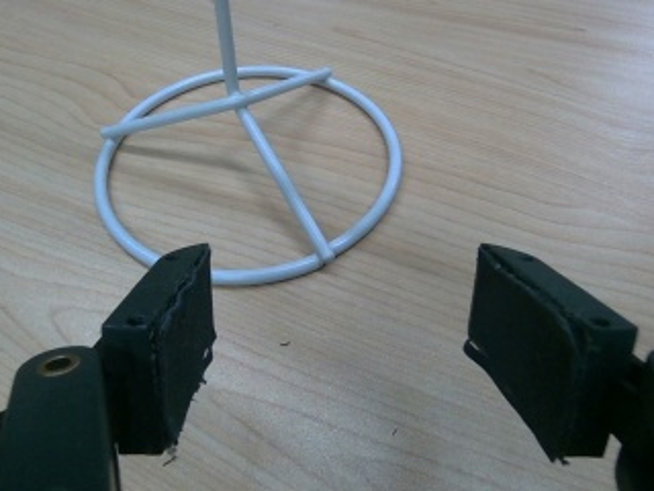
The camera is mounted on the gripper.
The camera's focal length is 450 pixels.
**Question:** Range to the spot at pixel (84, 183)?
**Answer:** 0.191 metres.

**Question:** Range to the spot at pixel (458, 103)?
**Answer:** 0.229 metres.

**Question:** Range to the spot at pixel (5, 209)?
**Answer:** 0.181 metres.

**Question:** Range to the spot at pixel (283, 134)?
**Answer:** 0.213 metres.

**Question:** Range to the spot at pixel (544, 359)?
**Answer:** 0.078 metres.

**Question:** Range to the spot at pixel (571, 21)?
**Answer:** 0.280 metres.

